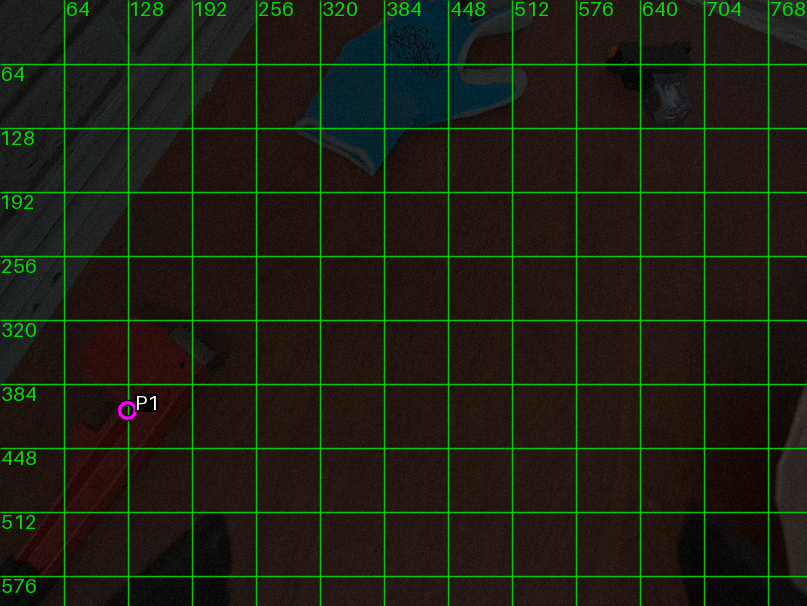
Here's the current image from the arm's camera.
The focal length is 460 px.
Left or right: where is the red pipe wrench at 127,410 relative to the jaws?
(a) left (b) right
a
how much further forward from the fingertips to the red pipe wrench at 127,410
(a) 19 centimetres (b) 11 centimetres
b
